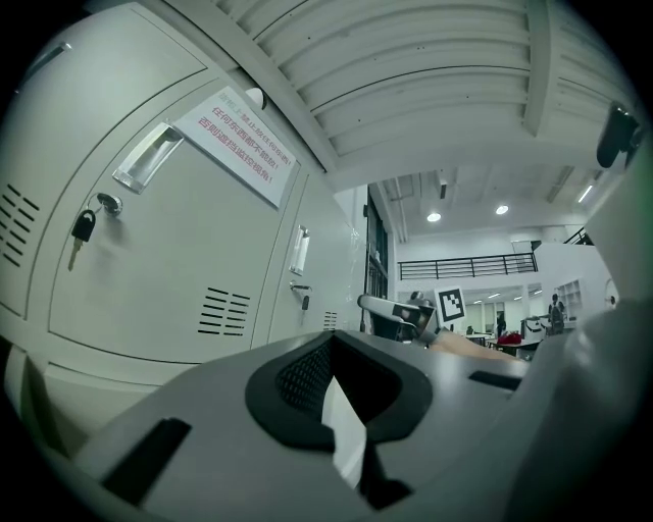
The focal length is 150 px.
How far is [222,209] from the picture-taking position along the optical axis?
0.615ft

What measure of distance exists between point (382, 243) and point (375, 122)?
456.8 centimetres

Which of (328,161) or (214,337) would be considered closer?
(214,337)

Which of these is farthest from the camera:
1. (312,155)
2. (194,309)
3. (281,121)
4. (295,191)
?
(312,155)

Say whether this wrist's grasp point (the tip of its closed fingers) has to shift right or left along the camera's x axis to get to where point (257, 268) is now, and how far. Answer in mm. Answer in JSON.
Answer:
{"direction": "left", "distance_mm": 122}

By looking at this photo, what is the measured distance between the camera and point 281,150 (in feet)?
0.929

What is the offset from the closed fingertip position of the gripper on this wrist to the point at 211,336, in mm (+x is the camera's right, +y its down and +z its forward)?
(-160, 49, 49)

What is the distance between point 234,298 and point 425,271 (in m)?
6.709

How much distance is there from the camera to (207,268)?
16.7 cm

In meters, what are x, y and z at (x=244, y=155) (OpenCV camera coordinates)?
(-0.140, -0.172, 0.210)

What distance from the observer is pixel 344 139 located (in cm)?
118.8

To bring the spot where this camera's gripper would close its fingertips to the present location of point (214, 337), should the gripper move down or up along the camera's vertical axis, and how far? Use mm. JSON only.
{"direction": "down", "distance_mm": 52}

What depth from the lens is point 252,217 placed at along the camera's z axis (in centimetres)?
23.0

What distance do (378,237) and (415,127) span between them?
13.461 ft

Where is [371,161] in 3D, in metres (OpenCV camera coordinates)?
(0.358, -0.800, 1.121)

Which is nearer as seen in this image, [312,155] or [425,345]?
[425,345]

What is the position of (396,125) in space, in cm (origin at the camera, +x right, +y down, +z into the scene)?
(55.7, -109.0, 96.6)

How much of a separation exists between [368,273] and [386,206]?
254.8 centimetres

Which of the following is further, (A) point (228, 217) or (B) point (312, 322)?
(B) point (312, 322)

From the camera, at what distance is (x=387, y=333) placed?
27.1 cm

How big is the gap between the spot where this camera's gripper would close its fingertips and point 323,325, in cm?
30.4

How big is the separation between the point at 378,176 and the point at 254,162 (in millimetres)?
1278

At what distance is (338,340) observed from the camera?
0.307 ft

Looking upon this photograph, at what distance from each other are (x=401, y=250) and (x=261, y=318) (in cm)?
694.9

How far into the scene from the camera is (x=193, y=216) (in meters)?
0.152

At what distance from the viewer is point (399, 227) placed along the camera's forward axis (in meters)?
5.960

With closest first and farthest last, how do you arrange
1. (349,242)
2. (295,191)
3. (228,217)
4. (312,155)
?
(228,217), (295,191), (349,242), (312,155)
